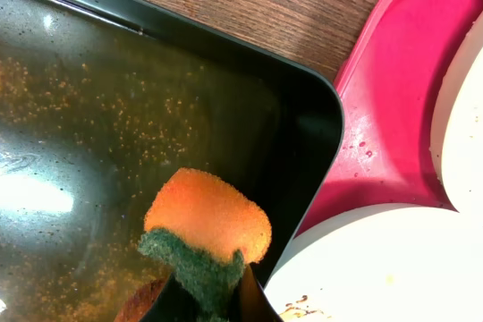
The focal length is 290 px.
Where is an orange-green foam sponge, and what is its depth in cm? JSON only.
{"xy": [200, 208], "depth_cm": 8.1}
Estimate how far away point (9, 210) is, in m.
0.14
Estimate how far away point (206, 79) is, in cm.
13.0
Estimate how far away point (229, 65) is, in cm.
12.7
